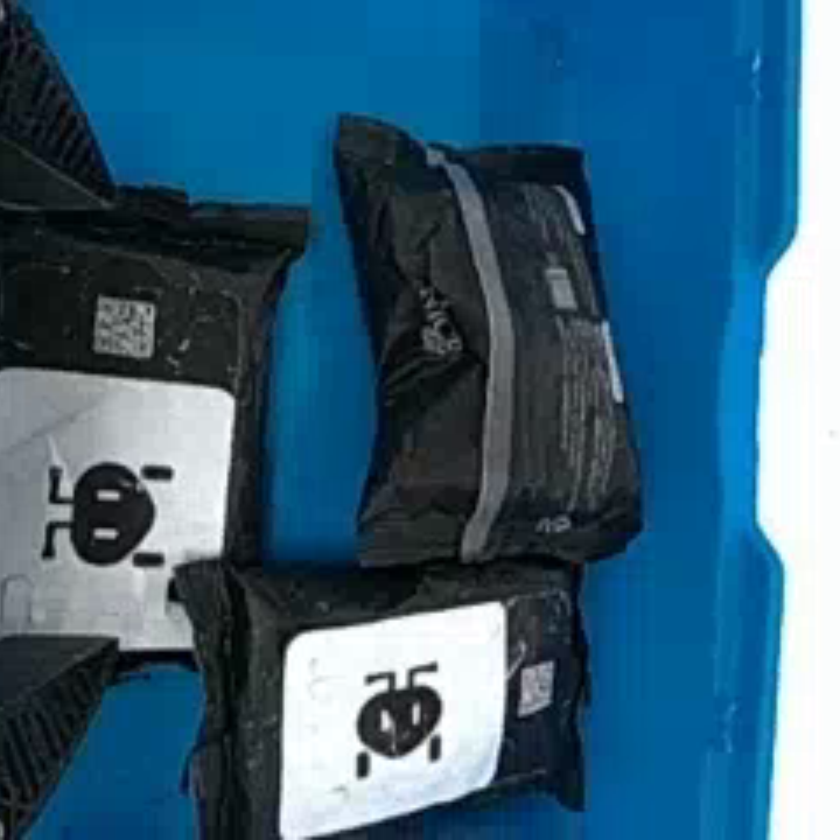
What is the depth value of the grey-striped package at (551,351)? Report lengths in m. About 0.216 meters
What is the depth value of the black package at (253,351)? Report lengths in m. About 0.199 meters
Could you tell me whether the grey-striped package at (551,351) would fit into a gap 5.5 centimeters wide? Nope
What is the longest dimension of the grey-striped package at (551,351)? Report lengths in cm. About 13.1 centimeters
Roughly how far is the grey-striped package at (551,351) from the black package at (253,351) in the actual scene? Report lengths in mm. About 83 millimeters
